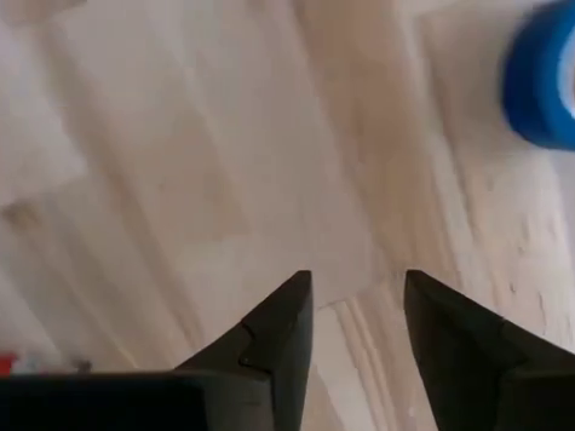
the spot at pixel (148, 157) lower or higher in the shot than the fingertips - Higher
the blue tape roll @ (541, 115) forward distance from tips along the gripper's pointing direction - 5 centimeters
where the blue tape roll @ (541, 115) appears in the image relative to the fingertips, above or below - Above
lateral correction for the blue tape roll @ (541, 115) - Right
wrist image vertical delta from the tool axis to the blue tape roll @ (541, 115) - 4 centimeters up
